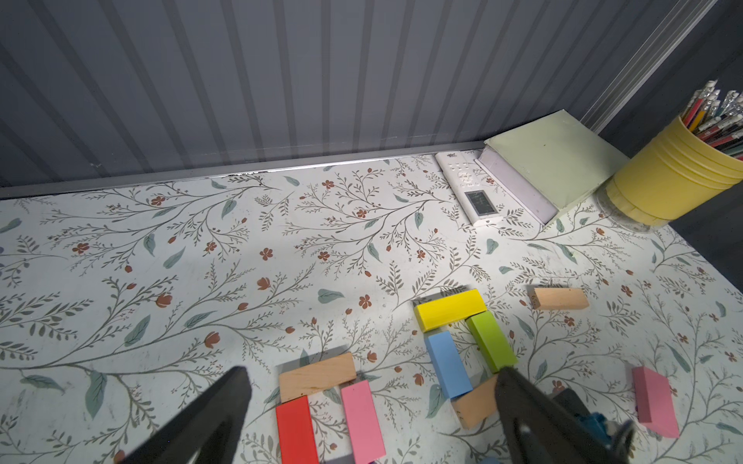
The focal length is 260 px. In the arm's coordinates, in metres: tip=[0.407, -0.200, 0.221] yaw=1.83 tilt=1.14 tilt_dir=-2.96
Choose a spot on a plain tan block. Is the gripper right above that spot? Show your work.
Plain tan block: pixel (315, 377)
Spot straight below the gripper: (338, 421)
Gap right in the image ≈ -0.025 m
Gap up in the image ≈ 0.033 m
Image right, in the arm's axes = (cos(yaw), sin(yaw)) = (cos(1.83), sin(1.83)) = (-0.256, 0.967)
Image up, in the arm's axes = (-sin(yaw), cos(yaw)) = (-0.967, -0.256)
Move = gap right * image right + gap up * image up = -0.025 * (-0.256, 0.967) + 0.033 * (-0.967, -0.256) = (-0.026, -0.033) m
Goal = tip + move = (0.407, -0.200) + (-0.026, -0.033) = (0.381, -0.233) m
Length of the move = sqrt((-0.026)^2 + (-0.033)^2) = 0.042 m
Lined up (within 0.02 m)? 0.042 >= 0.02, so no
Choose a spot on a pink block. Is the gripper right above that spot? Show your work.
Pink block: pixel (362, 421)
Spot straight below the gripper: (338, 421)
Gap right in the image ≈ 0.022 m
Gap up in the image ≈ -0.001 m
Image right, in the arm's axes = (cos(yaw), sin(yaw)) = (cos(1.83), sin(1.83)) = (-0.256, 0.967)
Image up, in the arm's axes = (-sin(yaw), cos(yaw)) = (-0.967, -0.256)
Move = gap right * image right + gap up * image up = 0.022 * (-0.256, 0.967) + (-0.001) * (-0.967, -0.256) = (-0.005, 0.022) m
Goal = tip + move = (0.407, -0.200) + (-0.005, 0.022) = (0.402, -0.178) m
Length of the move = sqrt((-0.005)^2 + 0.022^2) = 0.023 m
Lined up (within 0.02 m)? 0.023 >= 0.02, so no
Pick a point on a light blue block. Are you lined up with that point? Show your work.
Light blue block: pixel (455, 382)
Spot straight below the gripper: (338, 421)
Gap right in the image ≈ 0.121 m
Gap up in the image ≈ 0.031 m
Image right, in the arm's axes = (cos(yaw), sin(yaw)) = (cos(1.83), sin(1.83)) = (-0.256, 0.967)
Image up, in the arm's axes = (-sin(yaw), cos(yaw)) = (-0.967, -0.256)
Move = gap right * image right + gap up * image up = 0.121 * (-0.256, 0.967) + 0.031 * (-0.967, -0.256) = (-0.061, 0.109) m
Goal = tip + move = (0.407, -0.200) + (-0.061, 0.109) = (0.346, -0.091) m
Length of the move = sqrt((-0.061)^2 + 0.109^2) = 0.125 m
Lined up (within 0.02 m)? 0.125 >= 0.02, so no
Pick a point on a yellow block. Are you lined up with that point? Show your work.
Yellow block: pixel (447, 310)
Spot straight below the gripper: (338, 421)
Gap right in the image ≈ 0.125 m
Gap up in the image ≈ 0.105 m
Image right, in the arm's axes = (cos(yaw), sin(yaw)) = (cos(1.83), sin(1.83)) = (-0.256, 0.967)
Image up, in the arm's axes = (-sin(yaw), cos(yaw)) = (-0.967, -0.256)
Move = gap right * image right + gap up * image up = 0.125 * (-0.256, 0.967) + 0.105 * (-0.967, -0.256) = (-0.134, 0.094) m
Goal = tip + move = (0.407, -0.200) + (-0.134, 0.094) = (0.273, -0.106) m
Length of the move = sqrt((-0.134)^2 + 0.094^2) = 0.164 m
Lined up (within 0.02 m)? 0.164 >= 0.02, so no
